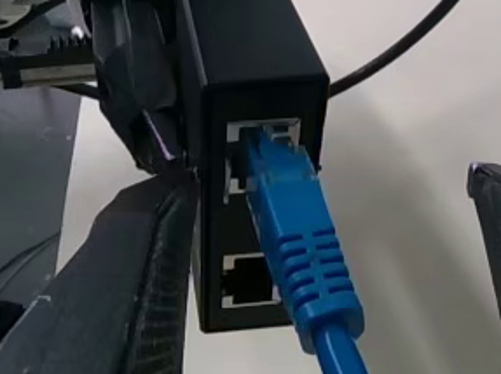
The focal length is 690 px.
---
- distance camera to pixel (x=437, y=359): 23.1 cm
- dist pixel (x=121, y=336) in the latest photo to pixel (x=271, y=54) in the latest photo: 7.3 cm
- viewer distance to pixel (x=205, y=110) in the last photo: 12.0 cm
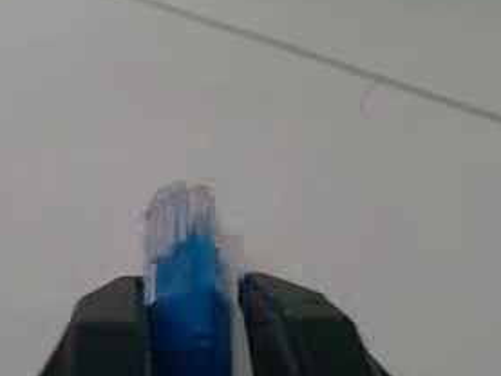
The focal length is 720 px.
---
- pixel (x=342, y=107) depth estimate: 16.7 cm
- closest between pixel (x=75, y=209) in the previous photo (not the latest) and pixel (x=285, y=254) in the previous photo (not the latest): Pixel (x=285, y=254) in the previous photo (not the latest)
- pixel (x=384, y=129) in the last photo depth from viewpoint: 16.4 cm
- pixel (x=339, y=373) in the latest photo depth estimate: 7.1 cm
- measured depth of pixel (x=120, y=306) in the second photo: 8.2 cm
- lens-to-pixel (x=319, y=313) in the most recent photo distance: 8.1 cm
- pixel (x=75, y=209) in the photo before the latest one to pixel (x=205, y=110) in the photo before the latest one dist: 24.3 cm
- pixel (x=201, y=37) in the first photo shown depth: 12.8 cm
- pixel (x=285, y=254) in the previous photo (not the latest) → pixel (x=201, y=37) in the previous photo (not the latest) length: 4.8 cm
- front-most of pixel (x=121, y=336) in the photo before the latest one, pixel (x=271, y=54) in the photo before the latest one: Pixel (x=121, y=336) in the photo before the latest one
